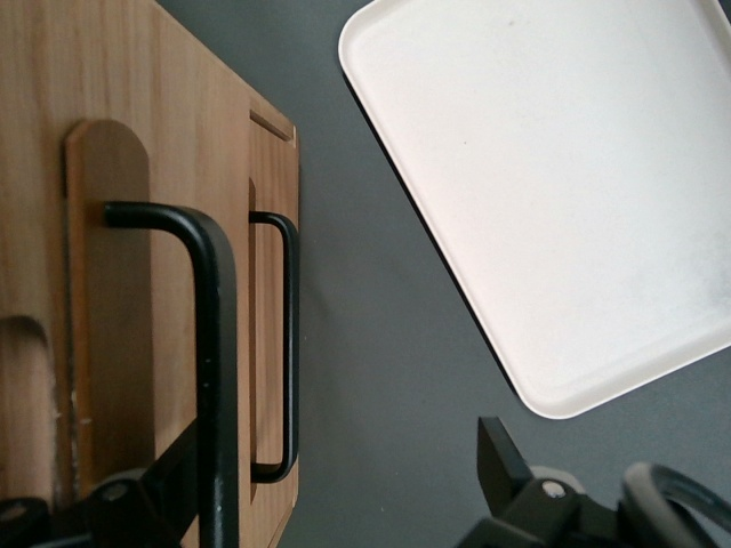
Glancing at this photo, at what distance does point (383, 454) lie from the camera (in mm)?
402

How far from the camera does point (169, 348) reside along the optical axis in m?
0.167

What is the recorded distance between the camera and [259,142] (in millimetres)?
284

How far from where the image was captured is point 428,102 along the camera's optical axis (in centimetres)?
36.5

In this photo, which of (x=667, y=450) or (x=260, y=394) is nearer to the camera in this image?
(x=260, y=394)

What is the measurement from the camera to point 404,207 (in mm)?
376

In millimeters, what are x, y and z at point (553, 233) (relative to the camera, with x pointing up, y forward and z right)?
(34, 365, 151)

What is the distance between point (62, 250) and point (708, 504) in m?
0.383

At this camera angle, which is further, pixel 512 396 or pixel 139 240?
pixel 512 396

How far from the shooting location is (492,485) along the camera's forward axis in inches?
4.59

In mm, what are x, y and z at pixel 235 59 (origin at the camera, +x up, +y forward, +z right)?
(185, 377, -117)

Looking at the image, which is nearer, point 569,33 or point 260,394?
point 260,394

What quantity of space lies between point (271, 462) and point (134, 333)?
172 mm

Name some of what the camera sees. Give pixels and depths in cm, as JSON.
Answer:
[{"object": "long thin black bar handle", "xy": [214, 343], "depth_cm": 12.0}]

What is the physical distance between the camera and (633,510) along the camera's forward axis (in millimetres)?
88

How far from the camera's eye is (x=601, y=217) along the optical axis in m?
0.359

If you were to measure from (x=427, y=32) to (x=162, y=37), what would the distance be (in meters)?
0.252

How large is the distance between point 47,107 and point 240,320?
0.475 ft
